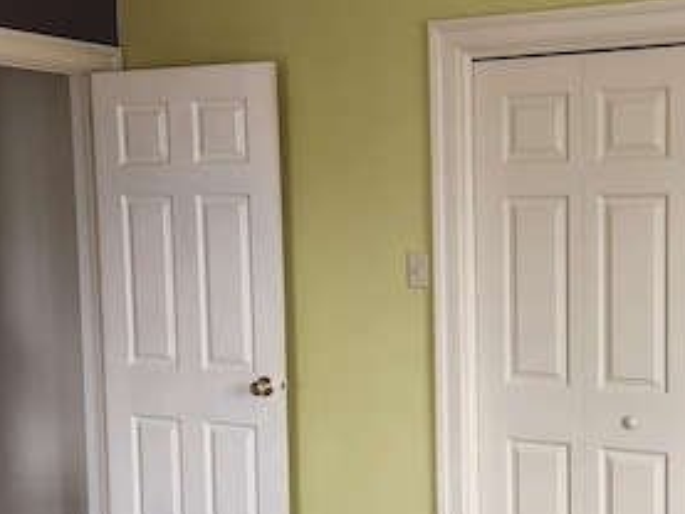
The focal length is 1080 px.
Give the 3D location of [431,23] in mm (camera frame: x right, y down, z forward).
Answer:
(273, -706, 3273)

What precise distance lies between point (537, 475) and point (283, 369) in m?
0.89

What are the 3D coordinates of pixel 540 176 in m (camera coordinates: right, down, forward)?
(0.59, -0.24, 3.18)

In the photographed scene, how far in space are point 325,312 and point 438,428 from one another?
0.55 meters

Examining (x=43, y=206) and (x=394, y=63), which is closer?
(x=394, y=63)

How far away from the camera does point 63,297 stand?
4.26m

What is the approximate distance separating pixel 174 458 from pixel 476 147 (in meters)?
1.49

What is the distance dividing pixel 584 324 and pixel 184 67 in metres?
1.58

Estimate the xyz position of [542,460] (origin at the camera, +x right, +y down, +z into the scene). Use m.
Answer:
(0.62, 0.63, 3.24)

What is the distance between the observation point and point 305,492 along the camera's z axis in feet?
11.9

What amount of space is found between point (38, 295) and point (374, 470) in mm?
1617

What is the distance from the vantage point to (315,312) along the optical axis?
3.58m

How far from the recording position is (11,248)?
4382 mm

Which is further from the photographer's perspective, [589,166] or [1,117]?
[1,117]

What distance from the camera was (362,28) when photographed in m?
3.43

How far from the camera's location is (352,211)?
3482 millimetres

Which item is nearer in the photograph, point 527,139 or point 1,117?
point 527,139

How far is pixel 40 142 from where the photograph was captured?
13.9 feet

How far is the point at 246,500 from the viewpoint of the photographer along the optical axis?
3.60 m

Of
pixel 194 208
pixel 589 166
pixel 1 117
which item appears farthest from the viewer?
pixel 1 117

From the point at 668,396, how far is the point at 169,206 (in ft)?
5.73

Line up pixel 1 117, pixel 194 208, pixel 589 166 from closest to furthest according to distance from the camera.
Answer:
pixel 589 166 → pixel 194 208 → pixel 1 117

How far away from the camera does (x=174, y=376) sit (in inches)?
146
